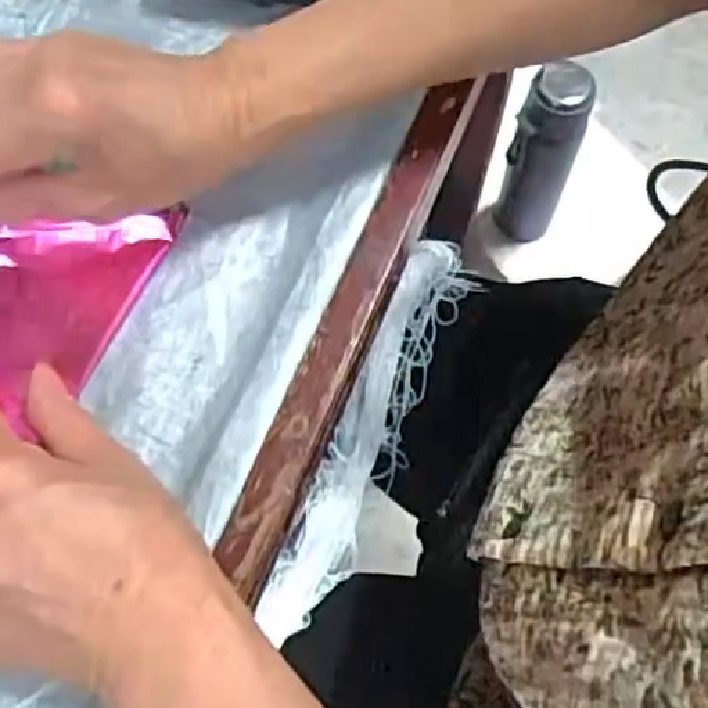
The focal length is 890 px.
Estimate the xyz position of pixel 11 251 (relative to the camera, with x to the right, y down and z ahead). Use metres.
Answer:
(-0.158, -0.048, 0.407)

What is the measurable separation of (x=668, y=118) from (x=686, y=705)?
1220 millimetres

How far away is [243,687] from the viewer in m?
0.294

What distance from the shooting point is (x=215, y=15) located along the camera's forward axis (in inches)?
18.05

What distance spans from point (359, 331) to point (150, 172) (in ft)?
0.363

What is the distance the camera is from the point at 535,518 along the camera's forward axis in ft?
1.117

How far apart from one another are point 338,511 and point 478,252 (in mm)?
516

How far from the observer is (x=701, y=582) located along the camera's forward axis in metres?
0.232

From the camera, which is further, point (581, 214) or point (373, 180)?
point (581, 214)

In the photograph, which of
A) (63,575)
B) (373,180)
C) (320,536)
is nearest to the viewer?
(63,575)

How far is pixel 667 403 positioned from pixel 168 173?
213 mm

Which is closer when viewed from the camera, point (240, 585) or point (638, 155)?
point (240, 585)

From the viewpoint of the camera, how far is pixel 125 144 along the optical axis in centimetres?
35.0

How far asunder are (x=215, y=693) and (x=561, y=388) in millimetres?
198

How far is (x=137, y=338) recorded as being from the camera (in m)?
0.397

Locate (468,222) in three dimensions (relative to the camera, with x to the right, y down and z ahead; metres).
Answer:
(0.133, -0.153, 1.025)

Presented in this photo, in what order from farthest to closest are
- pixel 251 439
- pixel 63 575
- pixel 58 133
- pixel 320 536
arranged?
1. pixel 320 536
2. pixel 251 439
3. pixel 58 133
4. pixel 63 575

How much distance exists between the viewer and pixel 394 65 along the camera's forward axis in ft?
1.204

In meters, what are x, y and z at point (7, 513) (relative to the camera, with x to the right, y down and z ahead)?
(-0.118, 0.054, 0.305)

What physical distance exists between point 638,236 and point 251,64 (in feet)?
3.423

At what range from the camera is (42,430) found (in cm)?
36.2

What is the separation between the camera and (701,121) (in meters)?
1.289

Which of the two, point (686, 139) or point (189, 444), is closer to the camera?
point (189, 444)
